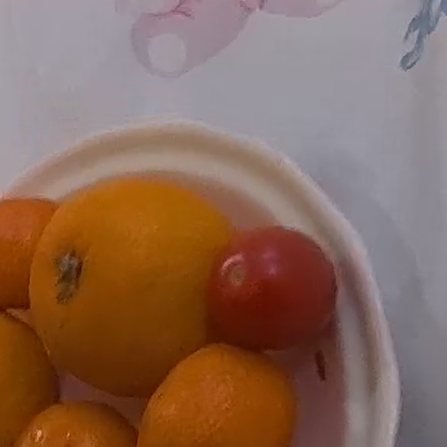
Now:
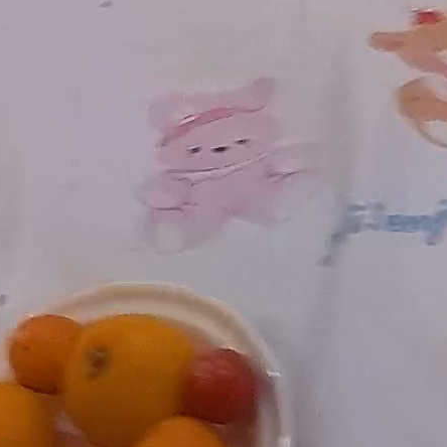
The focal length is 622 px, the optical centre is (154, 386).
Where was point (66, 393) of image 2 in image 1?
[37, 322]
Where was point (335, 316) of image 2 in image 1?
[443, 149]
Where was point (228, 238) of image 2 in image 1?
[252, 40]
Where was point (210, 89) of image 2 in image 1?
out of view
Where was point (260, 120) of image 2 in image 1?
out of view
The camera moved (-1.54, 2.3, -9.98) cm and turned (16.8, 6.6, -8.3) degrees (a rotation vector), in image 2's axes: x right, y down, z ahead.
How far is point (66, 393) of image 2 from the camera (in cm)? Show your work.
Match in image 1: (37, 322)
Lens distortion: small
With the camera's turn undone = (37, 322) rotated by (-16.8, -6.6, 8.3) degrees = (-43, 484)
Shift in x = -43 - 66 = -109 px
Pixels from centre = -43 - 154 = -197 px
Depth = (focal length * move right - pixels from centre * move ahead) / shift = (622 * (-1.54) - (-197) * (-9.98)) / (-109) = (-957.88 - 1966.06) / (-109) = -2923.94 / (-109) = 26.8 cm
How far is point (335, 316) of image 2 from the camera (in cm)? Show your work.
Match in image 1: (443, 149)
Lens distortion: too large to triangulate
Depth by eye ~ 25.7 cm
